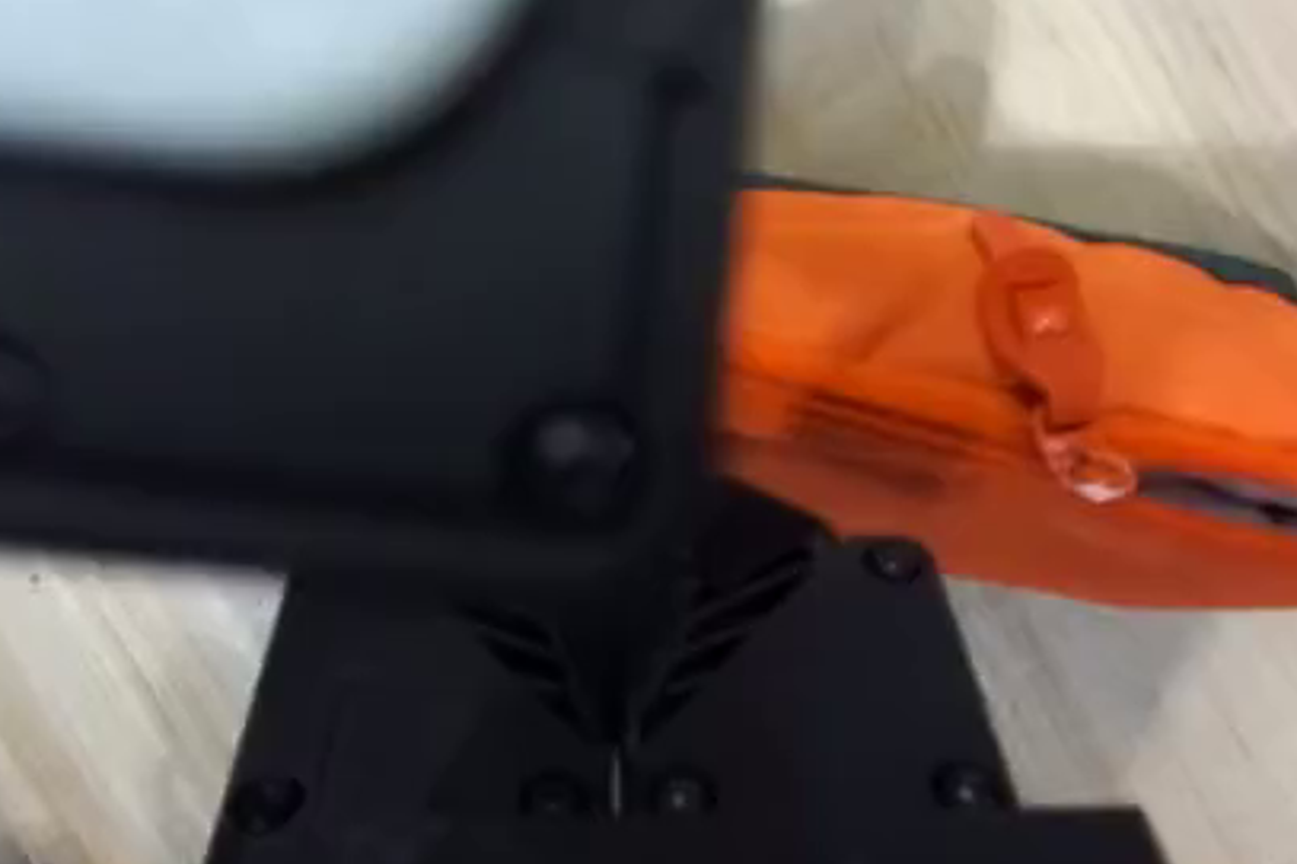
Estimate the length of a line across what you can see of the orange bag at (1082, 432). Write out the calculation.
True span: about 7.1 cm
Endpoints: (1053, 590), (1118, 245)
Span in pixels = sqrt((1118 - 1053)^2 + (590 - 245)^2) = 351 px
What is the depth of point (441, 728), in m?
0.10
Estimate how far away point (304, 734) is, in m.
0.10
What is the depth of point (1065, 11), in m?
0.28
